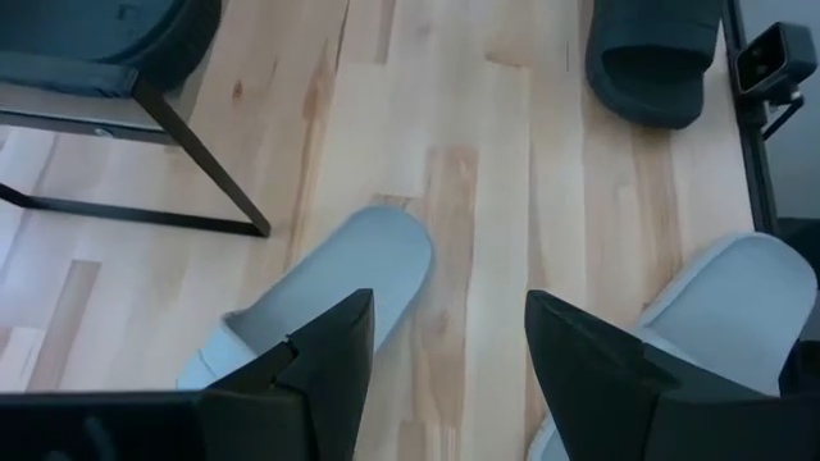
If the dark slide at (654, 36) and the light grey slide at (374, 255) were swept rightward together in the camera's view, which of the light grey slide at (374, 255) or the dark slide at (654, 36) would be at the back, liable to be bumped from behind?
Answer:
the light grey slide
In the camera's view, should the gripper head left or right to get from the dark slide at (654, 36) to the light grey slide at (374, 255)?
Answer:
left
